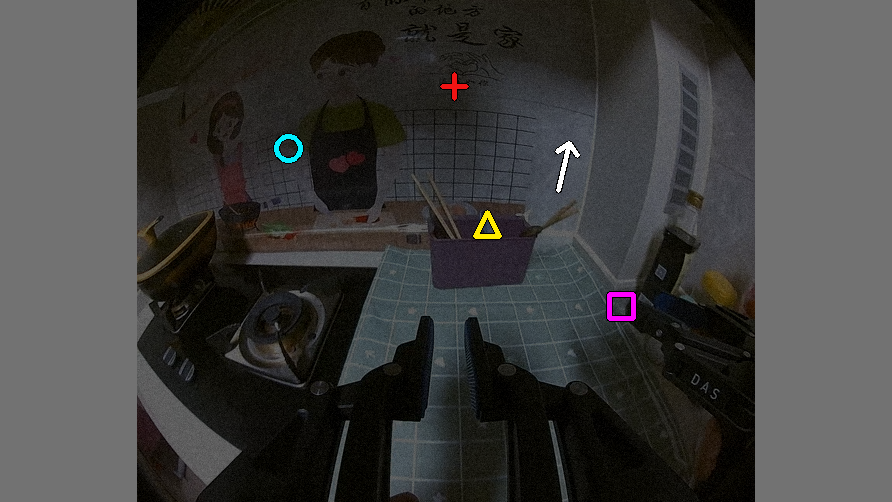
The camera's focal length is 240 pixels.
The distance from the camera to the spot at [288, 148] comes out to 41 cm.
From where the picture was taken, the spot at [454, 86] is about 36 cm away.
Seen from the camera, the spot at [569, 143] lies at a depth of 42 cm.
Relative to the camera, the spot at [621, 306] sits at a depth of 38 cm.
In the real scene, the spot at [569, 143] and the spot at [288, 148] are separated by 63 cm, point to point.
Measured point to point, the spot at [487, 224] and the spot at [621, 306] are 33 cm apart.
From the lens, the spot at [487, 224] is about 44 cm away.
